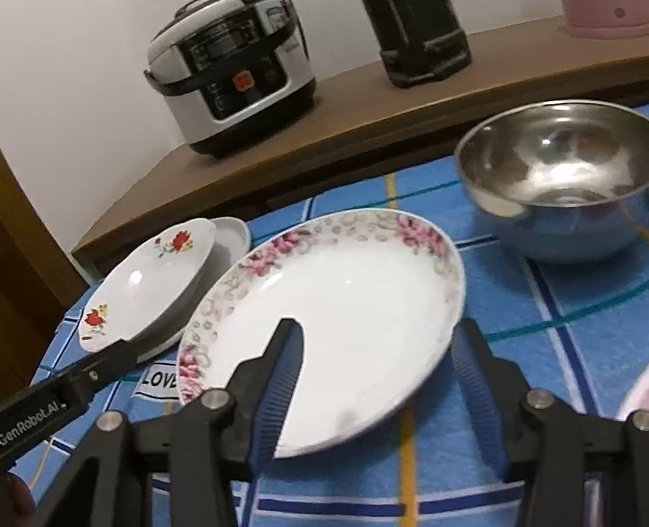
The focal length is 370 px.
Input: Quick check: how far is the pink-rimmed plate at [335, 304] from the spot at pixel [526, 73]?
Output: About 295mm, straight-line.
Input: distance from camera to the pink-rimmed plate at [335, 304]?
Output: Depth: 229mm.
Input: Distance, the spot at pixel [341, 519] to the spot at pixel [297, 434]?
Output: 49mm
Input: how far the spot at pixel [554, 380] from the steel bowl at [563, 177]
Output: About 137mm apart.
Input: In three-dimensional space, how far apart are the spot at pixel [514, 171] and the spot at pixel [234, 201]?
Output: Close to 310mm.
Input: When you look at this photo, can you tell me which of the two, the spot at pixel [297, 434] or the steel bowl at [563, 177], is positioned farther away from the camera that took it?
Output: The farther one is the steel bowl at [563, 177].
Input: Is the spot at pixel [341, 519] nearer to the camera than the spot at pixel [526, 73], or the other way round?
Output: The spot at pixel [341, 519] is closer.
